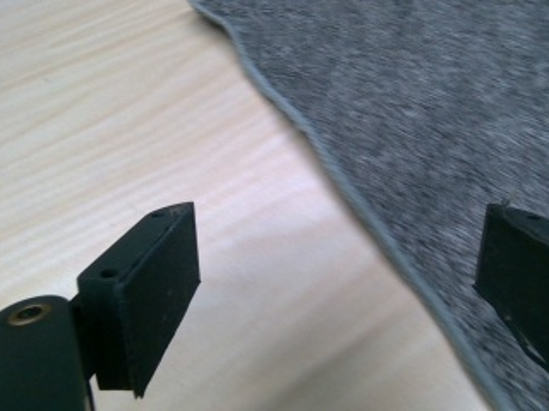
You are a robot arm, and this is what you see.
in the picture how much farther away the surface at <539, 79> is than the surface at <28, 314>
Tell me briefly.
0.111 m farther.

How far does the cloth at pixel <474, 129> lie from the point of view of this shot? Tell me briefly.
Roughly 0.169 m from the viewpoint.

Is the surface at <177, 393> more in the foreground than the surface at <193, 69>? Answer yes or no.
yes

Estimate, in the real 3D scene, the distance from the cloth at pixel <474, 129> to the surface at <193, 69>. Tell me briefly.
Best guess: 0.148 m.

